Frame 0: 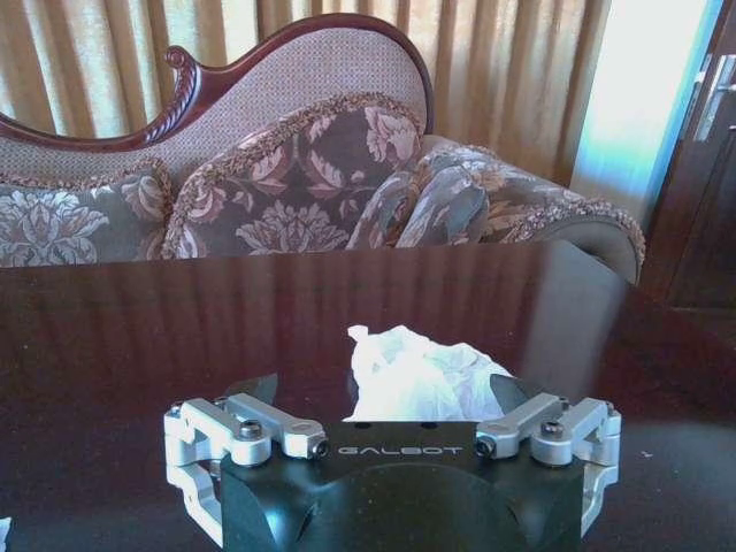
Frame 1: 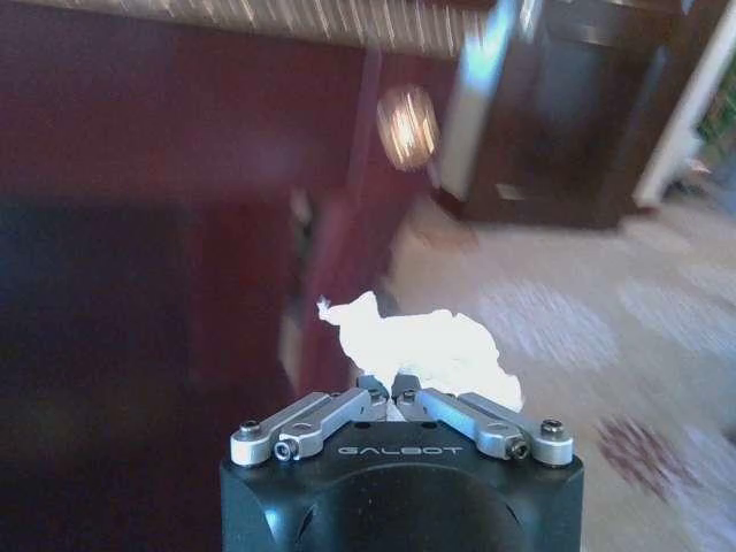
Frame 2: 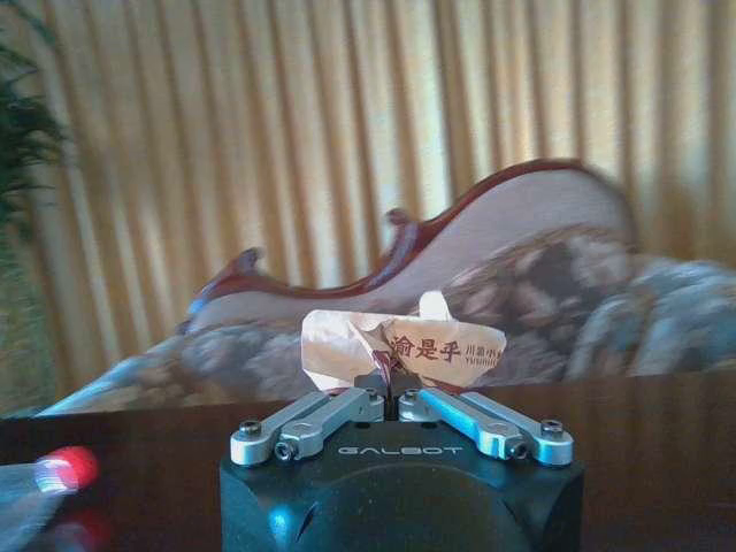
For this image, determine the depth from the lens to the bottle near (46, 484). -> 0.34 metres
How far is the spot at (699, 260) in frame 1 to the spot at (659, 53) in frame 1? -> 0.96 metres
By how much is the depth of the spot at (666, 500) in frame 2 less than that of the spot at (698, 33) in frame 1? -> 1.44 metres
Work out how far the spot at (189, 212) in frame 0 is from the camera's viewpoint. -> 1.22 metres
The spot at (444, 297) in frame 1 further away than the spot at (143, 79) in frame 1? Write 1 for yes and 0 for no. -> 1
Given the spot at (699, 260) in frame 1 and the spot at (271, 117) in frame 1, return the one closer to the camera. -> The spot at (271, 117) in frame 1
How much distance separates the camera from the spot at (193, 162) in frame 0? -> 1.38 metres
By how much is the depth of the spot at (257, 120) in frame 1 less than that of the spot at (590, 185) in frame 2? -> 1.23 metres
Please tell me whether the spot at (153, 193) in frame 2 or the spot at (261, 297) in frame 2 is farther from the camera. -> The spot at (153, 193) in frame 2
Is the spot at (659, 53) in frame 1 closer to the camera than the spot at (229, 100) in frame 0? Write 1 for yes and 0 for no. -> 0
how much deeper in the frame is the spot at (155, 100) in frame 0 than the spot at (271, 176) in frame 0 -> 0.57 metres
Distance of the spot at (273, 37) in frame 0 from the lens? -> 1.38 metres
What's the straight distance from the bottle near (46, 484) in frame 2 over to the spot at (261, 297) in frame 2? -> 1.36 metres
